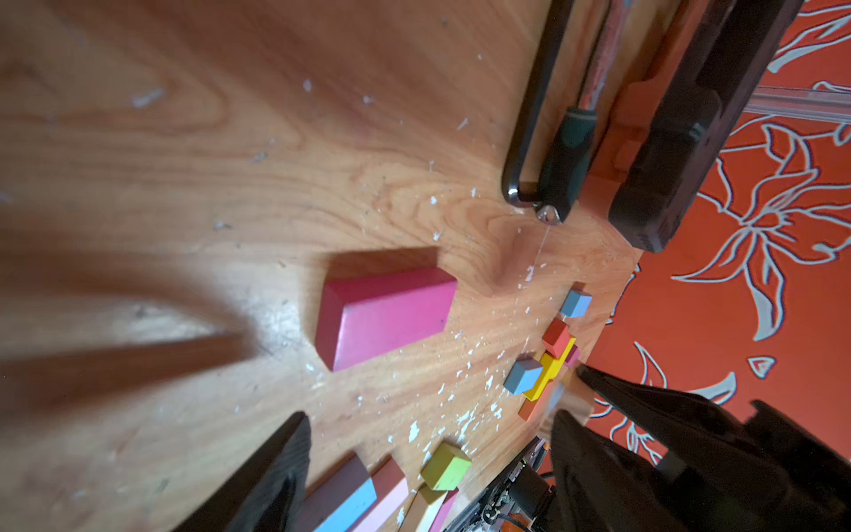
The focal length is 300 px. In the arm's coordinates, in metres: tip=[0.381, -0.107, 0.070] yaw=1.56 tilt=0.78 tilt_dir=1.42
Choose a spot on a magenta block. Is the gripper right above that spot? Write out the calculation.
Magenta block: at (386, 318)
Spot straight below the gripper: (369, 360)
Gap right in the image ≈ 0.009 m
Gap up in the image ≈ 0.015 m
Image right, in the arm's axes = (cos(yaw), sin(yaw)) = (cos(1.56), sin(1.56)) = (0.011, 1.000)
Image up, in the arm's axes = (-sin(yaw), cos(yaw)) = (-1.000, 0.011)
Move = gap right * image right + gap up * image up = 0.009 * (0.011, 1.000) + 0.015 * (-1.000, 0.011) = (-0.015, 0.009) m
Goal = tip + move = (0.381, -0.107) + (-0.015, 0.009) = (0.366, -0.098) m
Distance to move = sqrt((-0.015)^2 + 0.009^2) = 0.017 m
Lined up (within 0.02 m)? 0.017 < 0.02, so yes
